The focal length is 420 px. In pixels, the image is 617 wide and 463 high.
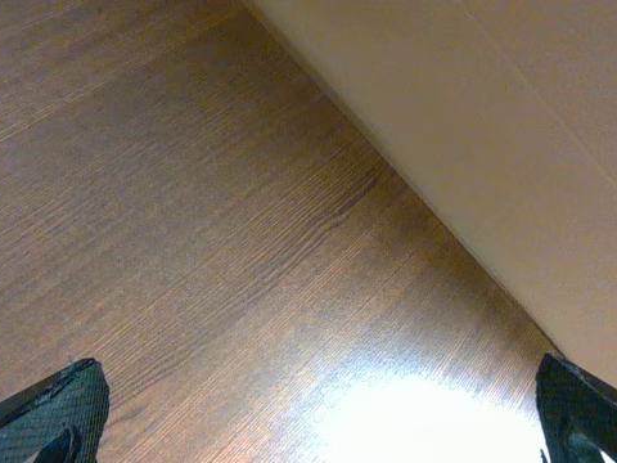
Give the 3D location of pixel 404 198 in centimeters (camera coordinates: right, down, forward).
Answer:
(11.8, -4.0, 51.4)

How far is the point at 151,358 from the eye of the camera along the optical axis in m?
0.379

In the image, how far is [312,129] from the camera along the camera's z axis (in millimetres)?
505

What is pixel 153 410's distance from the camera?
14.47 inches

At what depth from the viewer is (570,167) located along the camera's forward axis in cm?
36.8

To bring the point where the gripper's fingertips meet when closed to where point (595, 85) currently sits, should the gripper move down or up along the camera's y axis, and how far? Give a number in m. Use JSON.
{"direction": "up", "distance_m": 0.146}

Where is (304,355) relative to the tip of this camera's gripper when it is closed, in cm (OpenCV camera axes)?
(-0.4, 9.0, 32.5)

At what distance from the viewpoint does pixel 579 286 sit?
0.435 meters

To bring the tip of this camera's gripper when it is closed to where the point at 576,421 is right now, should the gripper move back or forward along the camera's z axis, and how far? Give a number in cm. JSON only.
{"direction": "back", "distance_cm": 1.8}

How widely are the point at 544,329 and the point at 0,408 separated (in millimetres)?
564

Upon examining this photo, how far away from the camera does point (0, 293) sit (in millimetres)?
360

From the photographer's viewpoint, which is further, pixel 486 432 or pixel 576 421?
pixel 486 432

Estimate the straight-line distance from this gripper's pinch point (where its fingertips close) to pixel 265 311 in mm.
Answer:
333

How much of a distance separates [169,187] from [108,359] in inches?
6.89

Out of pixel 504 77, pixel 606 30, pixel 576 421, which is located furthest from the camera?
pixel 504 77

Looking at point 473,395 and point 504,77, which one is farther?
point 473,395

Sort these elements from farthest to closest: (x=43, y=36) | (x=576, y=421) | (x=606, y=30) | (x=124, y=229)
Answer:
(x=43, y=36)
(x=124, y=229)
(x=606, y=30)
(x=576, y=421)

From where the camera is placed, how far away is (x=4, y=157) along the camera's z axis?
1.290 ft

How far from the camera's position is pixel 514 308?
0.513m

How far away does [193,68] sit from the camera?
48.2 centimetres

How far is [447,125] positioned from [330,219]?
16.0cm

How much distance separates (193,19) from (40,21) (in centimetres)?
16.3

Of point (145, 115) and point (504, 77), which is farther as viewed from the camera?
point (145, 115)

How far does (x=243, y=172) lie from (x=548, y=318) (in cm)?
39.5

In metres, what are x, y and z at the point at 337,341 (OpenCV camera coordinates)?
(0.030, 0.114, 0.434)

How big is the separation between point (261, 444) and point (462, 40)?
0.411 metres

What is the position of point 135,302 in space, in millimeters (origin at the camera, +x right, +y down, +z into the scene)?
(-162, 67, 390)
